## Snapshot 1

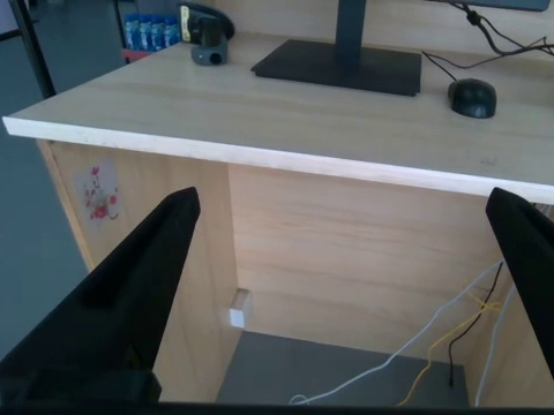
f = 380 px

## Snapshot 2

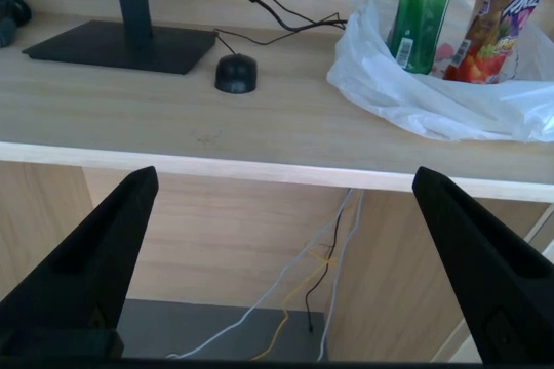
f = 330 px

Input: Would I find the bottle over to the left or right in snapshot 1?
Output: Left
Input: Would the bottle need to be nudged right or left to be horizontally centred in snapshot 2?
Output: Left
